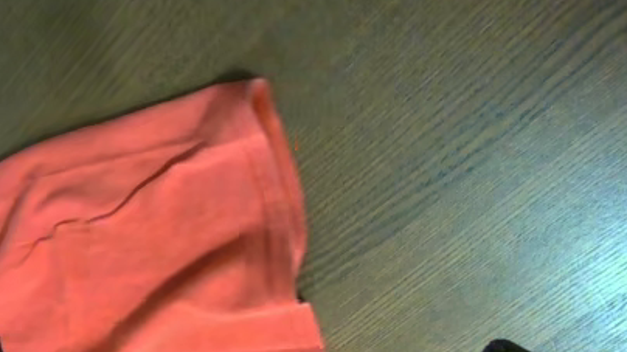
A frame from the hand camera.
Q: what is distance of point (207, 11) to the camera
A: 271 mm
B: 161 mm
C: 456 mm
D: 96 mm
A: A
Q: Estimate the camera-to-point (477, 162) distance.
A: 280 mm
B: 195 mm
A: A
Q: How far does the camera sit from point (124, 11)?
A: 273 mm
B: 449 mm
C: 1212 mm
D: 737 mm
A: A
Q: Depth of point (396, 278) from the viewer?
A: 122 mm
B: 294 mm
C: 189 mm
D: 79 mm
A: B
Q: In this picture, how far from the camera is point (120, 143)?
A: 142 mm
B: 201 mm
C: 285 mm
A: C
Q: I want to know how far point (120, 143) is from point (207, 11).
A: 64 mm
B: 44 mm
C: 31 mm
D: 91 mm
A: D
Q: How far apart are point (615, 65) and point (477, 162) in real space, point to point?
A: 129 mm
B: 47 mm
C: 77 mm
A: C
